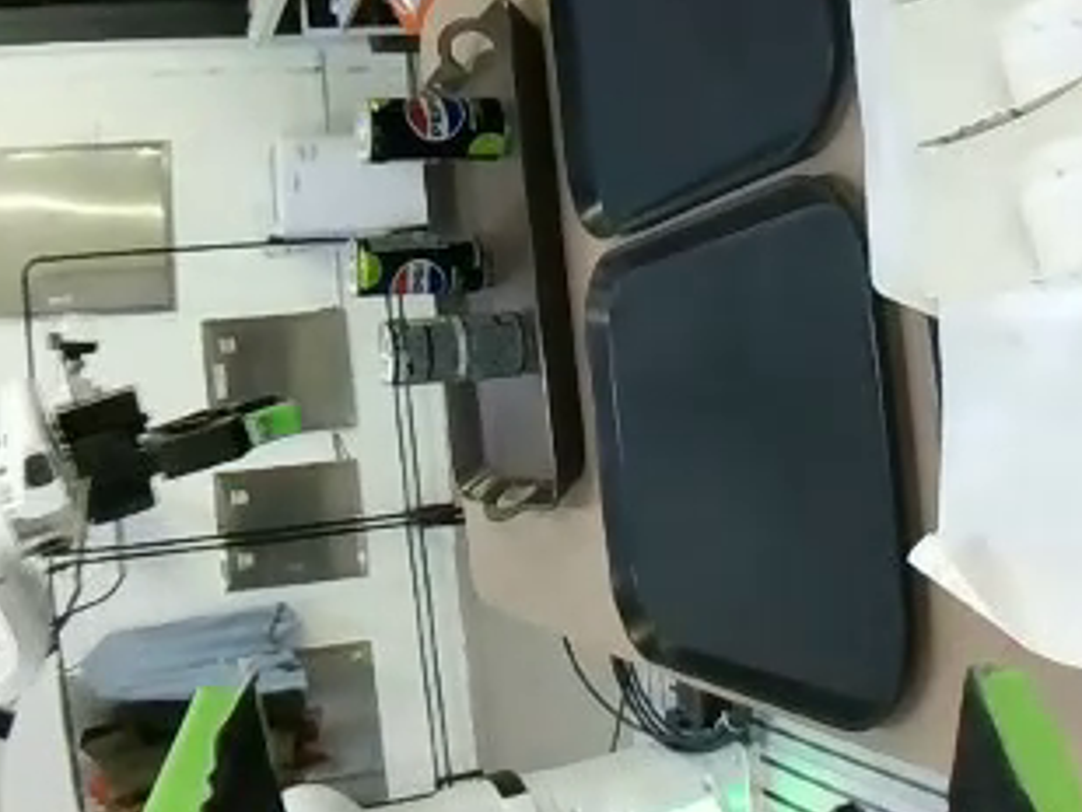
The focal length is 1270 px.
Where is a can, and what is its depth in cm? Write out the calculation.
Position in the image: (428, 127)
Opposite edges: (358, 127), (505, 123)
Span in pixels = sqrt((505 - 358)^2 + (127 - 123)^2) = 147 px
Real span ≈ 11.6 cm
Depth = focal length * real span / span in pixels = 1270 * 11.6 / 147 = 100.2 cm
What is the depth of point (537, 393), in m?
0.992
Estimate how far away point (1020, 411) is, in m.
0.452
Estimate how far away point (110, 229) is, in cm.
420.8
